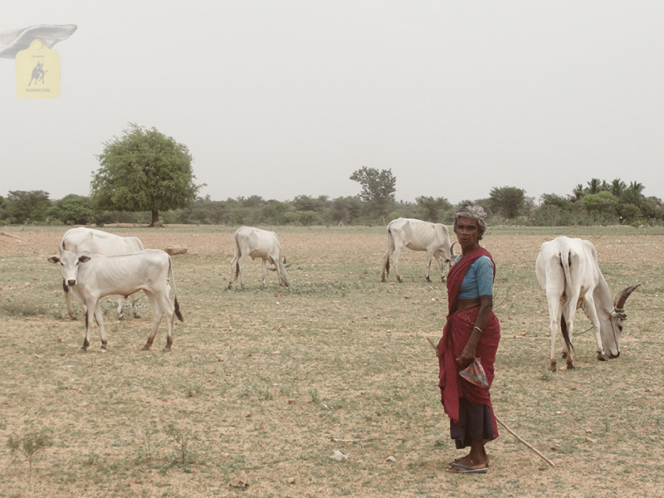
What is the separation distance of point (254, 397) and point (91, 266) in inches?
138

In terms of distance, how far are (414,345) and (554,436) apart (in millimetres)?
3641

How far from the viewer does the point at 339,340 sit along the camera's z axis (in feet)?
30.8

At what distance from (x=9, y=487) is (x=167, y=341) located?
440 cm

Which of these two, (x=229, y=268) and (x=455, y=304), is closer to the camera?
(x=455, y=304)

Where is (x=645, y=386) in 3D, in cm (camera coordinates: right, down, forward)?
(353, 155, 704)

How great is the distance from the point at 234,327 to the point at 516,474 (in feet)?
20.9

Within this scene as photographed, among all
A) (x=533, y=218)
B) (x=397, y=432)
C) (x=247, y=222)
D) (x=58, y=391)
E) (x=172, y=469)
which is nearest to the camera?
(x=172, y=469)

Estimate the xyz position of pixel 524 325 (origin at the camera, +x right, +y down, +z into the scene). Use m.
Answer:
(3.28, 1.31, 10.66)

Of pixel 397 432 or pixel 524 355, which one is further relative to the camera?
pixel 524 355

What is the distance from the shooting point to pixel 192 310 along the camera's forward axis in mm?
11945

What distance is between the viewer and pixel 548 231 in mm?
38250

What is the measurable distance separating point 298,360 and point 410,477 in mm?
3588

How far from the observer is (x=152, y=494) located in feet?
14.4

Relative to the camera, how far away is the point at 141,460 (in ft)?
16.2

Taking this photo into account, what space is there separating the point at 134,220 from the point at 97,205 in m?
15.4

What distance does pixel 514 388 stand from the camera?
700 cm

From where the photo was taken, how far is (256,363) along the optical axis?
8031 mm

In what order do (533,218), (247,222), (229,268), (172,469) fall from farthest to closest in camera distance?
(247,222) > (533,218) > (229,268) > (172,469)

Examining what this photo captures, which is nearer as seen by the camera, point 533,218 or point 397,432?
point 397,432

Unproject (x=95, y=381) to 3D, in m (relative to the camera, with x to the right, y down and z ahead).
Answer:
(-2.71, 1.51, 7.14)

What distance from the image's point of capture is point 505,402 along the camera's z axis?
256 inches

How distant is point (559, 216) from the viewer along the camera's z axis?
47.5 m
